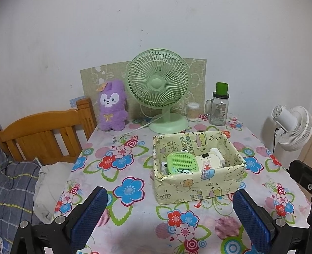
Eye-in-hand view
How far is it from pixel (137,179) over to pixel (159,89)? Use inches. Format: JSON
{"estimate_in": 11.2}
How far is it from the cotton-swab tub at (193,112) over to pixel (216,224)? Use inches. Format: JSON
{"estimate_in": 19.7}
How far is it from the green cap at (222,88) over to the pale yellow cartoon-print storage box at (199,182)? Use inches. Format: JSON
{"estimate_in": 17.0}
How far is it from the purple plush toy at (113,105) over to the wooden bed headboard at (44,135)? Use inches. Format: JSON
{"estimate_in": 20.0}
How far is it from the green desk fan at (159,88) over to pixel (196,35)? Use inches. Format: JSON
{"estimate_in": 14.2}
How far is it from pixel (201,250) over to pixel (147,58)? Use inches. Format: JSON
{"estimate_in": 20.4}
